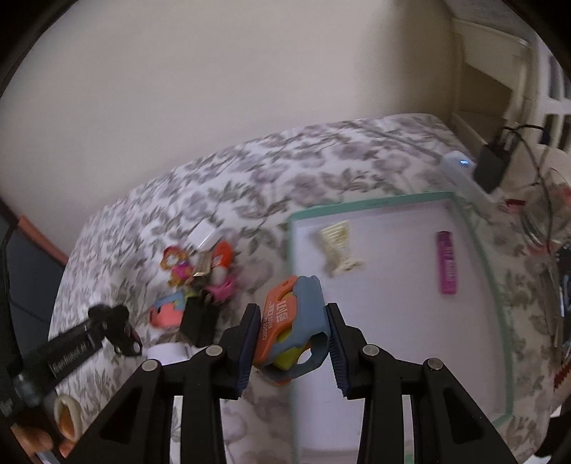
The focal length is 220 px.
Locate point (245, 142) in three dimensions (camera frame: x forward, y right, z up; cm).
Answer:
(46.5, -10.3, 25.5)

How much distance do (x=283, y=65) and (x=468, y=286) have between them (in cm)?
50.1

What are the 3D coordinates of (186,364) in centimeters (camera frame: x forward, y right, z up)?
(7.2, -4.1, -4.5)

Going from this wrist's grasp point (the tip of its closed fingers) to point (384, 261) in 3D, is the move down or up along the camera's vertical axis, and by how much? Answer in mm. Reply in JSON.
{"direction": "up", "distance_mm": 26}

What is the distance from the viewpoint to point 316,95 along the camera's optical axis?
0.39 m

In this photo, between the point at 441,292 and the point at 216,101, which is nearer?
the point at 441,292

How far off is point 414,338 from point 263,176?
0.34 meters

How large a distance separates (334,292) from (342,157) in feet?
0.79

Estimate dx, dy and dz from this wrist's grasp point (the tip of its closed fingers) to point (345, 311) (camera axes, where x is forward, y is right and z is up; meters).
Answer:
(0.093, 0.058, -0.027)

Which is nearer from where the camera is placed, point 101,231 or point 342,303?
point 342,303

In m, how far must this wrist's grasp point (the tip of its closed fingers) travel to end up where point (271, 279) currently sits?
0.14

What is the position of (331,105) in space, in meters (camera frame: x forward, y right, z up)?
(0.408, 0.094, 0.328)

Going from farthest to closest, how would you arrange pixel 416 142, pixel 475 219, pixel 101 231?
pixel 101 231 > pixel 416 142 > pixel 475 219

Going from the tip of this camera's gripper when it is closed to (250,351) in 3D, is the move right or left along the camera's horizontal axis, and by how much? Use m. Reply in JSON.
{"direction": "left", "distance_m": 0.017}

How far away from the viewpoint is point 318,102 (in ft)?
1.32

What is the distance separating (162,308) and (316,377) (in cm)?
22.4

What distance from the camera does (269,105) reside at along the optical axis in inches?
16.13

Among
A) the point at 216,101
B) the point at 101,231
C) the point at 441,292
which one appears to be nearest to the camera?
the point at 441,292

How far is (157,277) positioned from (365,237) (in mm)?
333

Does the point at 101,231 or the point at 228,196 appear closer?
the point at 228,196

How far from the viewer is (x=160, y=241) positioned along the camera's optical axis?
0.37m

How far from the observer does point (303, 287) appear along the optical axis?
0.367 feet

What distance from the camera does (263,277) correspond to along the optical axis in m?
0.27

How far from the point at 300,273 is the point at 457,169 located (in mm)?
286

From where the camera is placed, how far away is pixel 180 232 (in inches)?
14.26

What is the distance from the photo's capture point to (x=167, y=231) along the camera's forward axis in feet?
1.24

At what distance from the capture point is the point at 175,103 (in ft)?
1.26
